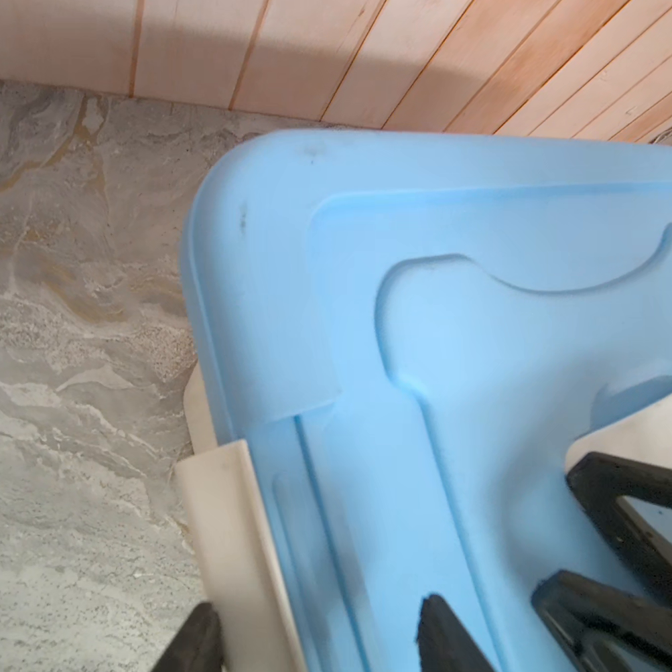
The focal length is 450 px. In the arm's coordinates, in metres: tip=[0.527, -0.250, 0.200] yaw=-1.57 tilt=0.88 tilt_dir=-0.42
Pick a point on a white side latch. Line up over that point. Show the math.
White side latch: pixel (232, 543)
Spot straight below the gripper: (303, 622)
Error right in the picture ≈ -0.017 m
Error up in the picture ≈ 0.015 m
Picture right, in the arm's axes = (cos(yaw), sin(yaw)) = (cos(-1.57), sin(-1.57)) = (0.001, -1.000)
Picture up, in the arm's axes = (-sin(yaw), cos(yaw)) = (1.000, 0.001)
Move = error right · picture right + error up · picture up = -0.017 · (0.001, -1.000) + 0.015 · (1.000, 0.001) = (0.015, 0.017) m
Goal = tip + move = (0.527, -0.250) + (0.015, 0.017) = (0.542, -0.233) m
Distance to move = √(0.015² + 0.017²) = 0.023 m
Lined up before the move (within 0.02 m)? 0.023 ≥ 0.02, so no
